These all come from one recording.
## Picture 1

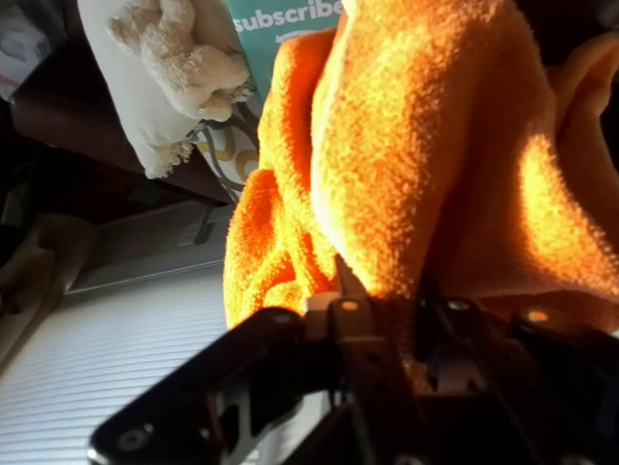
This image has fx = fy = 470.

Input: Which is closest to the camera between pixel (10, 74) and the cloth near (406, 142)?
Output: The cloth near (406, 142)
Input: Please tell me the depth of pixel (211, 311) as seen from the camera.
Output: 118.2 cm
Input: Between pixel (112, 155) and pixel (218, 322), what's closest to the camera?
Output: Pixel (112, 155)
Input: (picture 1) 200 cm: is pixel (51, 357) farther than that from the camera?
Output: No
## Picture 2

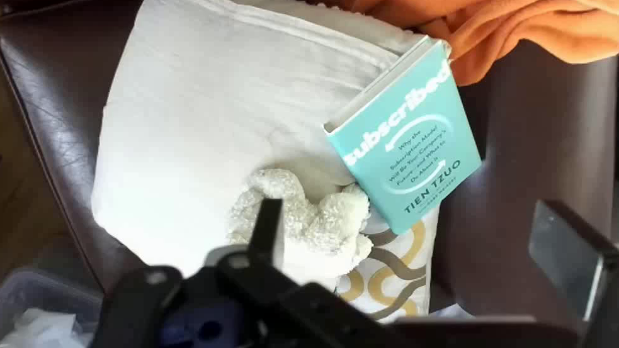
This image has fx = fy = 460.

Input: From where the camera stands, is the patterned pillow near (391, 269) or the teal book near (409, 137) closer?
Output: The teal book
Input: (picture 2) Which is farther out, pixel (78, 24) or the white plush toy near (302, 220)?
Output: Pixel (78, 24)
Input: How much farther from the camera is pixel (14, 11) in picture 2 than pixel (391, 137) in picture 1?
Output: 59.7 cm
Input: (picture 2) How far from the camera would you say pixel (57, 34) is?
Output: 72.8 cm
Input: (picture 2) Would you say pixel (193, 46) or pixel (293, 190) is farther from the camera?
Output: Pixel (193, 46)
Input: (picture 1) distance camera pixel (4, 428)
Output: 105.1 cm
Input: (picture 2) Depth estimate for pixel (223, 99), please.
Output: 59.7 cm
